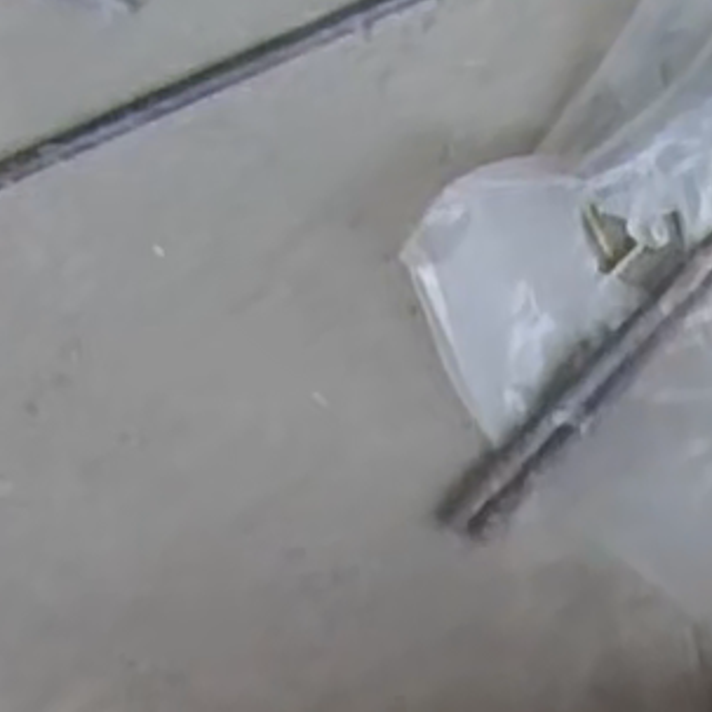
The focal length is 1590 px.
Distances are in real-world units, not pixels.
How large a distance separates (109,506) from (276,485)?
0.05 metres

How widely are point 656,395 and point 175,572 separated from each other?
15.6 cm

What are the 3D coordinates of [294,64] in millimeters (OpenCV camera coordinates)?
(-19, -92, 503)

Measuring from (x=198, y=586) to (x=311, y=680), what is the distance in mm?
44

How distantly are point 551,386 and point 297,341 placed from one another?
0.260 ft

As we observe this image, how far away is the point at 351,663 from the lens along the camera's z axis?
0.48 meters

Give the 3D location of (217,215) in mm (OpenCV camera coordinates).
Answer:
(-43, -44, 498)

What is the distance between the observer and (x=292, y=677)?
0.48 metres

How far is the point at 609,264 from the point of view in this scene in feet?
1.61

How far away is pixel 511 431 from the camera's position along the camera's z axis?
0.48m

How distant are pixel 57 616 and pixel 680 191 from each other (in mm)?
228

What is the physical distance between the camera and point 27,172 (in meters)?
0.50

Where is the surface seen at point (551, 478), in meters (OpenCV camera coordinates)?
(0.059, 0.037, 0.481)

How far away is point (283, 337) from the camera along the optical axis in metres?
0.49

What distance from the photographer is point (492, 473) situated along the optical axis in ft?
1.58

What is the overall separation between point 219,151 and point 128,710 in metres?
0.17

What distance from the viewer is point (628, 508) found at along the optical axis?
47.4 centimetres

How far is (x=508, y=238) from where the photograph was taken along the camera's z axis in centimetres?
46.6
